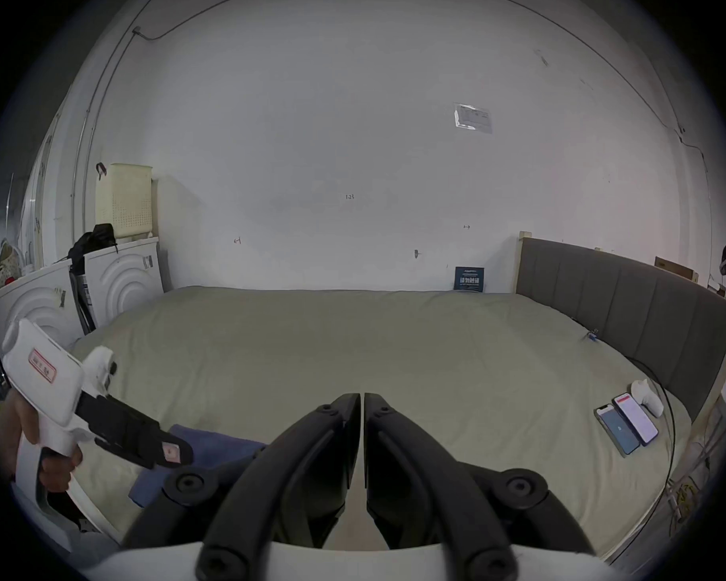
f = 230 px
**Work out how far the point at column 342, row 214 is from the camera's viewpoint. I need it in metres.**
1.07 metres

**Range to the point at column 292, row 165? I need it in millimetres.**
1004 millimetres

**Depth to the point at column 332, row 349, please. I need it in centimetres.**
56 centimetres

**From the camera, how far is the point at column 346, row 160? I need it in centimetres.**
100 centimetres

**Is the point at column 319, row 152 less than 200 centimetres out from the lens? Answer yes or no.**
yes

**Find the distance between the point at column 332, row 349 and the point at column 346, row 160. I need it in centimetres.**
91 centimetres

